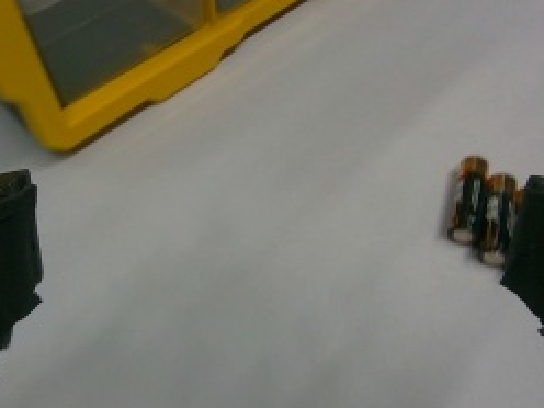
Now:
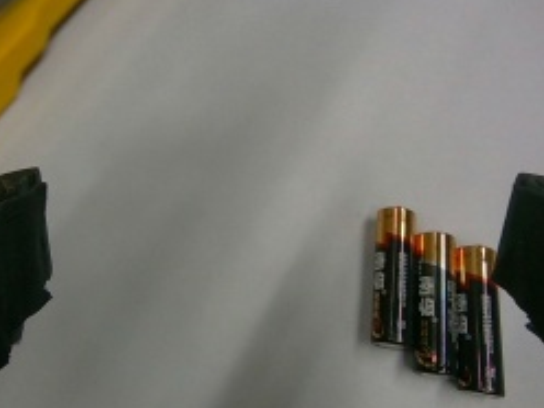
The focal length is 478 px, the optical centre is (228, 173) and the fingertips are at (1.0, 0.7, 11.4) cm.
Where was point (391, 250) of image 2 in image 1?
[469, 179]
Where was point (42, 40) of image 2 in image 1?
[240, 37]
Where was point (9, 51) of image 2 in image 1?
[222, 35]
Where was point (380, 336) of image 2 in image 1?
[456, 225]
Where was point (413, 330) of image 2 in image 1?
[480, 228]
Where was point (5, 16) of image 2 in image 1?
[225, 15]
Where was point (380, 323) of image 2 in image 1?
[456, 220]
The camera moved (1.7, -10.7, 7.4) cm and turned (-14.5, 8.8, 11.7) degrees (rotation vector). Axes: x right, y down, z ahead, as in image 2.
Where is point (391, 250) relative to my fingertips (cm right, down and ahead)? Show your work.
Match in image 1: (469, 179)
Lens distortion: small
With the camera's turn undone = (469, 179) rotated by (14.5, -8.8, -11.7) degrees = (375, 18)
Disparity in y = 18 − 250 = -232 px
Pixels from centre = 18 − 173 = -155 px
Depth = (focal length × move down − pixels from centre × move ahead) / disparity = (478 × (-10.7) − (-155) × 7.4) / (-232) = (-5114.6 − (-1147)) / (-232) = -3967.6 / (-232) = 17.1 cm
Right of the camera = (x − centre x) × depth / focal length = (391 − 228) × 17.1 / 478 = 5.8 cm
Down from the camera = (y − centre y) × depth / focal length = (250 − 173) × 17.1 / 478 = 2.8 cm
From the fingertips = (right, down, depth) − fingertips = (5.8, 2.8, 17.1) − (1.0, 0.7, 11.4) = (4.8, 2.1, 5.7) cm
Between the fingers? no
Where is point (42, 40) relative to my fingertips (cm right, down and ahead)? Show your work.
Match in image 1: (240, 37)
Lens distortion: small
With the camera's turn undone = (240, 37) rotated by (14.5, -8.8, -11.7) degrees = (118, -101)
Disparity in y = -101 − 40 = -141 px
Pixels from centre = -101 − 173 = -274 px
Depth = (focal length × move down − pixels from centre × move ahead) / disparity = (478 × (-10.7) − (-274) × 7.4) / (-141) = (-5114.6 − (-2027.6)) / (-141) = -3087 / (-141) = 21.9 cm
Right of the camera = (x − centre x) × depth / focal length = (42 − 228) × 21.9 / 478 = -8.5 cm
Down from the camera = (y − centre y) × depth / focal length = (40 − 173) × 21.9 / 478 = -6.1 cm
From the fingertips = (right, down, depth) − fingertips = (-8.5, -6.1, 21.9) − (1.0, 0.7, 11.4) = (-9.5, -6.8, 10.5) cm
Between the fingers? no
